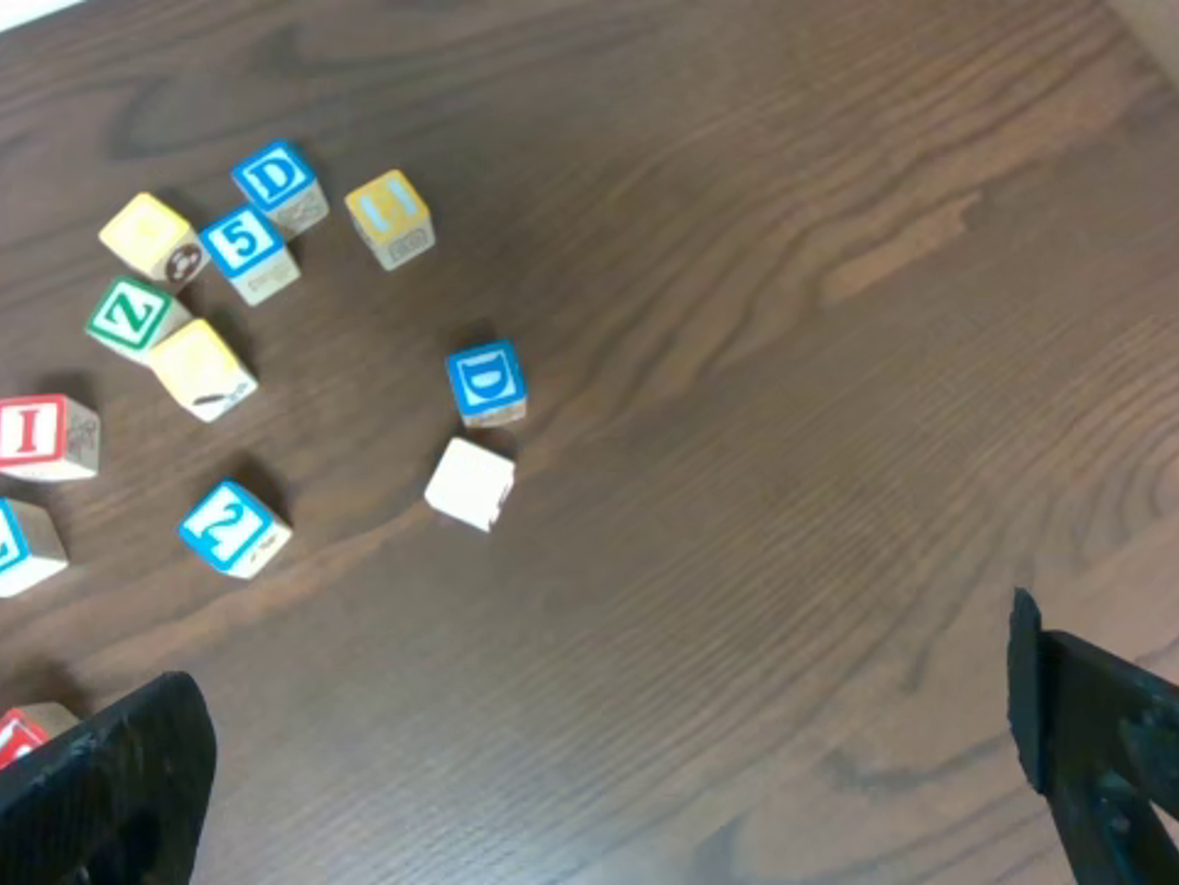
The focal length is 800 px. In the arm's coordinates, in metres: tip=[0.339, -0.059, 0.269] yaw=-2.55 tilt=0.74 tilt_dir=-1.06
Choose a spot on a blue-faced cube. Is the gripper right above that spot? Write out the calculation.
Blue-faced cube: at (234, 532)
Going straight down, the gripper lands at: (547, 703)
Error right in the picture ≈ -0.138 m
Error up in the picture ≈ 0.069 m
Picture right, in the arm's axes = (cos(yaw), sin(yaw)) = (cos(-2.55), sin(-2.55)) = (-0.830, -0.558)
Picture up, in the arm's axes = (-sin(yaw), cos(yaw)) = (0.558, -0.830)
Move = error right × picture right + error up × picture up = -0.138 × (-0.830, -0.558) + 0.069 × (0.558, -0.830) = (0.153, 0.020) m
New position = tip + move = (0.339, -0.059) + (0.153, 0.020) = (0.492, -0.039) m
Distance to move = √(0.153² + 0.020²) = 0.154 m
Lined up (within 0.02 m)? 0.154 ≥ 0.02, so no
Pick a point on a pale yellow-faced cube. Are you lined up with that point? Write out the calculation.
Pale yellow-faced cube: at (391, 217)
Going straight down, the gripper lands at: (547, 703)
Error right in the picture ≈ -0.084 m
Error up in the picture ≈ 0.225 m
Picture right, in the arm's axes = (cos(yaw), sin(yaw)) = (cos(-2.55), sin(-2.55)) = (-0.830, -0.558)
Picture up, in the arm's axes = (-sin(yaw), cos(yaw)) = (0.558, -0.830)
Move = error right × picture right + error up × picture up = -0.084 × (-0.830, -0.558) + 0.225 × (0.558, -0.830) = (0.195, -0.140) m
New position = tip + move = (0.339, -0.059) + (0.195, -0.140) = (0.534, -0.199) m
Distance to move = √(0.195² + (-0.140)²) = 0.240 m
Lined up (within 0.02 m)? 0.240 ≥ 0.02, so no
